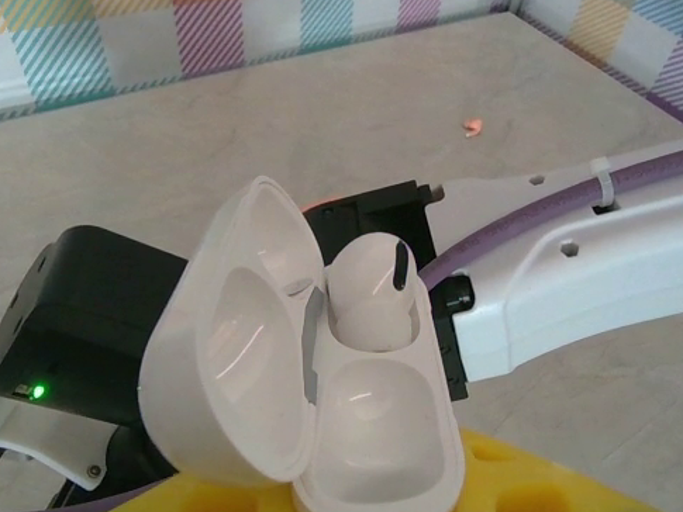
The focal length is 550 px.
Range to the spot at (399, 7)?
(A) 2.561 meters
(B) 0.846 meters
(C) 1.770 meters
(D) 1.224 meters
B
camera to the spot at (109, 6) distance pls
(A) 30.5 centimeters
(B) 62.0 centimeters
B
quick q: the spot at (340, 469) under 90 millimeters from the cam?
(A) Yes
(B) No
A
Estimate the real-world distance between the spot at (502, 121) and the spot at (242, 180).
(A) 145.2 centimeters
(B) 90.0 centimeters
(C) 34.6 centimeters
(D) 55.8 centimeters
C
